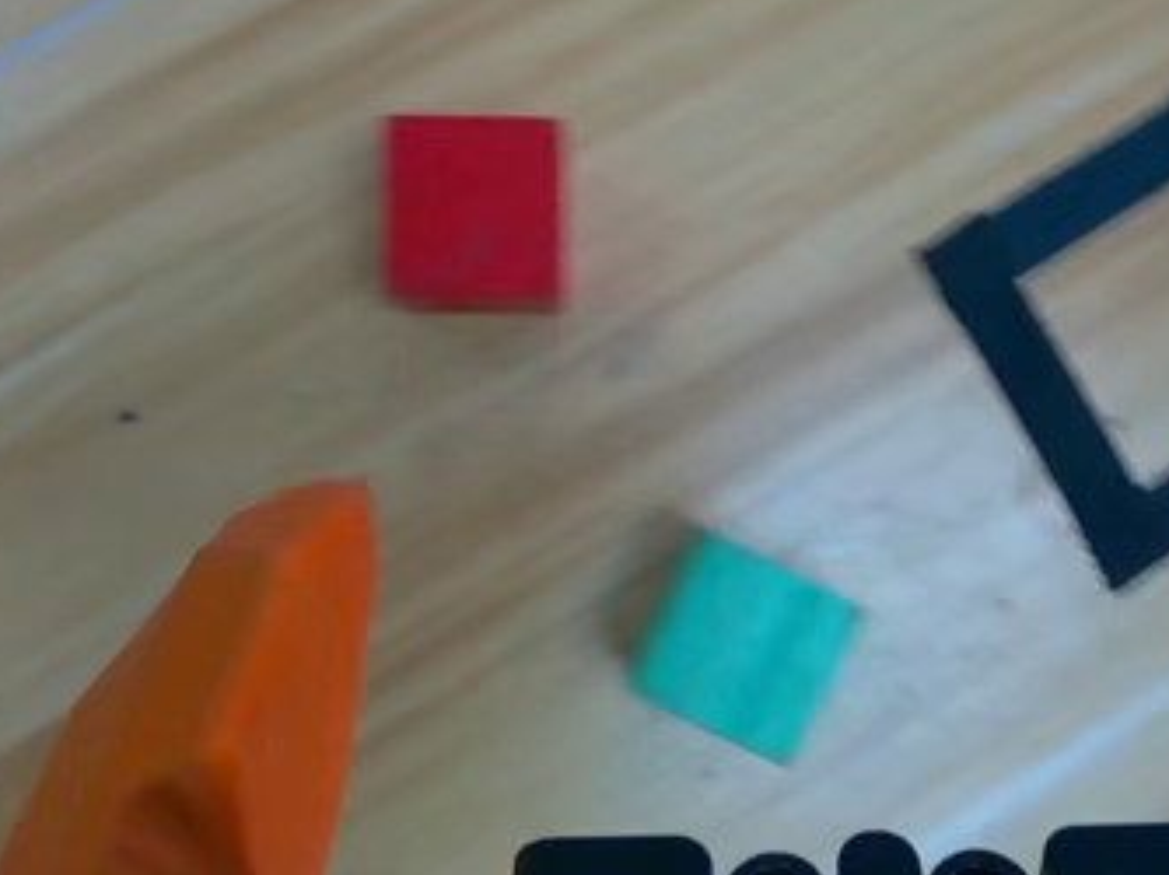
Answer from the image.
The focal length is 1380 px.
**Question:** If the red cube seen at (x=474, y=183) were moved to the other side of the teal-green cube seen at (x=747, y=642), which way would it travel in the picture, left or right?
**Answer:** Right

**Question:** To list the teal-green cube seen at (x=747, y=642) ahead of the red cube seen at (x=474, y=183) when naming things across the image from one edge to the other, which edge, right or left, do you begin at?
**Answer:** Right

